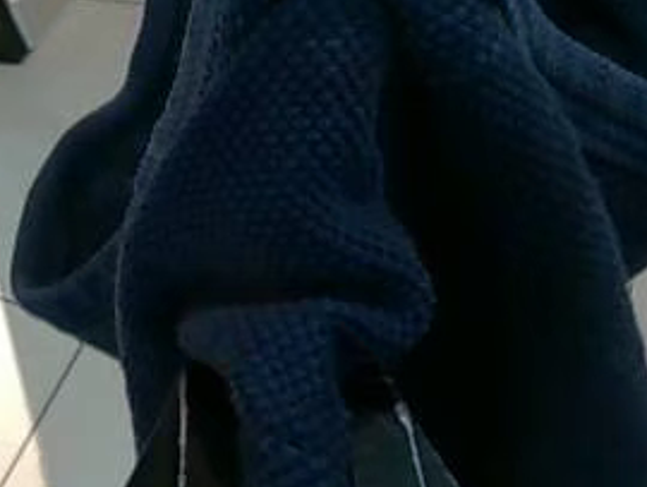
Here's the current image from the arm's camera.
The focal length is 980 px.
Find the depth of point column 173, row 399. Answer in cm. Number only. 8.4
What is the distance between the camera and point column 645, row 161 in cm? Number only. 12.5
depth check: point column 334, row 39 vs point column 523, row 469, which is farther point column 523, row 469
Could you estimate how far point column 442, row 58 is from the camera in cm? Number only. 8.3
How far off is point column 3, row 377 from whoever took this picture in cm? Number only. 103.9
